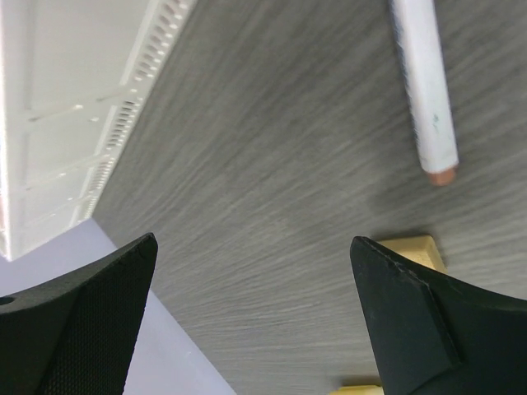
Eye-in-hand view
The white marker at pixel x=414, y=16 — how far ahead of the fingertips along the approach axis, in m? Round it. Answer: Approximately 0.03 m.
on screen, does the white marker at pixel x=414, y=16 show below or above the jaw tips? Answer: Above.
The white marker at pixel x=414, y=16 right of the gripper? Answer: Yes.
